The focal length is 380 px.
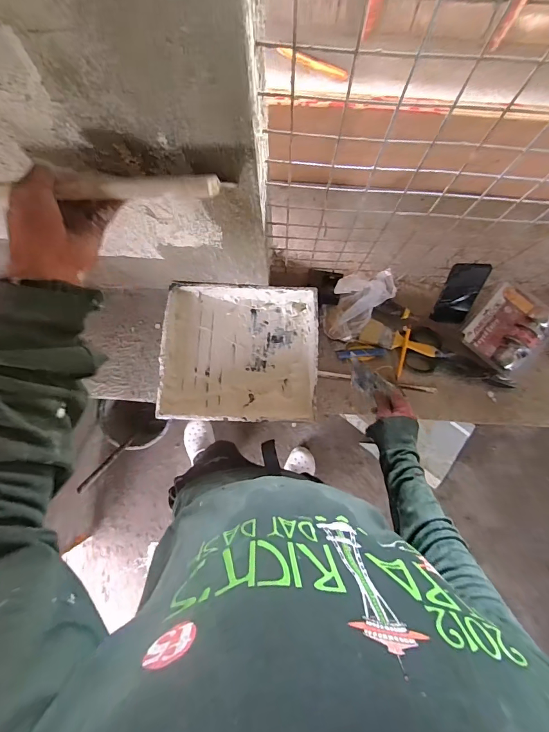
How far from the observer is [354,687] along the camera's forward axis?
0.709 ft

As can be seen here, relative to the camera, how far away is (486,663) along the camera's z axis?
248 millimetres

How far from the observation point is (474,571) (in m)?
0.512

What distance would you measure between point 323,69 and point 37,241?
6.724ft

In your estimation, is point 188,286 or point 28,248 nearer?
point 28,248

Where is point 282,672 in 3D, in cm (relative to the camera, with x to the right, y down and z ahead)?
(0.5, 15.6, 22.1)

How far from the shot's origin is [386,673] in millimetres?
225

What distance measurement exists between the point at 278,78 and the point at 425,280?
168.3 cm

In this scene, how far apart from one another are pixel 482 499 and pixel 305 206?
4.230ft

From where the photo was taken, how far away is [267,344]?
0.871m

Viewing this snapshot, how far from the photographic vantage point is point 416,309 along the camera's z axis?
34.52 inches

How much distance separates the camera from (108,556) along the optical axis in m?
1.477

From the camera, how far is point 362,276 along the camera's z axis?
88.5cm

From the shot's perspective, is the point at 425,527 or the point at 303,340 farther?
the point at 303,340

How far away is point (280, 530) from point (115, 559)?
1349mm

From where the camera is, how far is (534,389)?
87.2 cm

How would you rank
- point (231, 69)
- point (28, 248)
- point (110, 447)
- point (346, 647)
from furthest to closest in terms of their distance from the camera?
point (110, 447)
point (28, 248)
point (231, 69)
point (346, 647)

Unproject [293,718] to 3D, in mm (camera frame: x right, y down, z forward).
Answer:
(9, 160, 200)

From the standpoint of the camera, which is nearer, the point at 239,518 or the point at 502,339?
the point at 239,518

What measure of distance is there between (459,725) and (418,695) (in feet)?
0.071

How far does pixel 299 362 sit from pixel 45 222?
60.9 cm

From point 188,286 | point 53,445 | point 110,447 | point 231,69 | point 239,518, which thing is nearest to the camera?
point 231,69

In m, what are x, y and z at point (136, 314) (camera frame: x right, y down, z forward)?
(-0.314, -0.127, 0.859)
